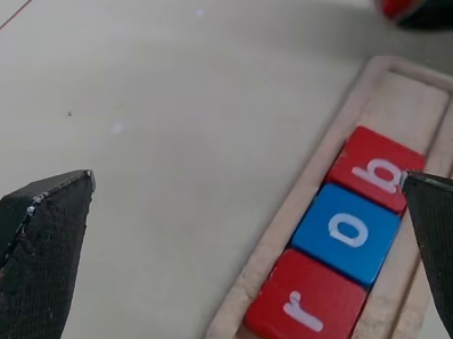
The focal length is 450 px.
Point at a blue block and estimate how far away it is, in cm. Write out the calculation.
Pixel: (347, 232)
Edge pixels: (307, 213), (386, 253)
Size in the image = sqrt((386 - 307)**2 + (253 - 213)**2) = 89 px
Physical size ~ 3.0 cm
Distance = focal length * physical size / size in the image = 450 * 3.0 / 89 = 15.2 cm
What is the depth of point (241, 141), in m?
0.20
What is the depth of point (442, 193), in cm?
8.6
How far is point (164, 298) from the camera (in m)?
0.15
